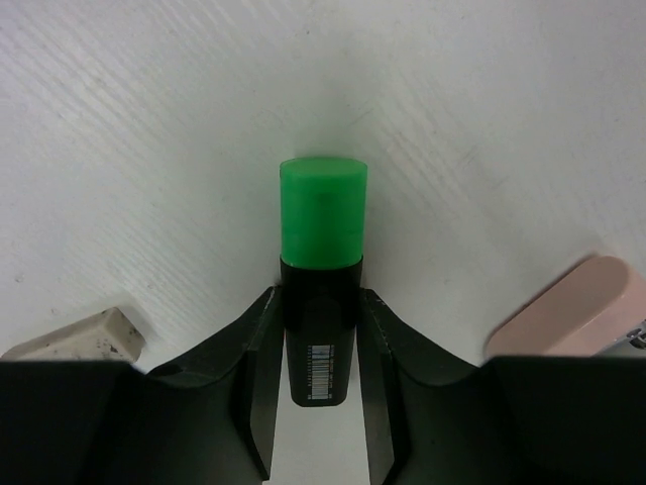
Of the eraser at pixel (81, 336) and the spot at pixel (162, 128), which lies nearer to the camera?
The spot at pixel (162, 128)
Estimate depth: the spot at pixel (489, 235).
0.141 m
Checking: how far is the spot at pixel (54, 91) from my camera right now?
0.111 m
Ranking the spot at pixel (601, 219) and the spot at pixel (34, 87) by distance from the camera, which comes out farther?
The spot at pixel (601, 219)
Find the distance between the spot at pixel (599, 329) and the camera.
0.135 m
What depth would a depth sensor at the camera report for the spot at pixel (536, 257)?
0.147 m
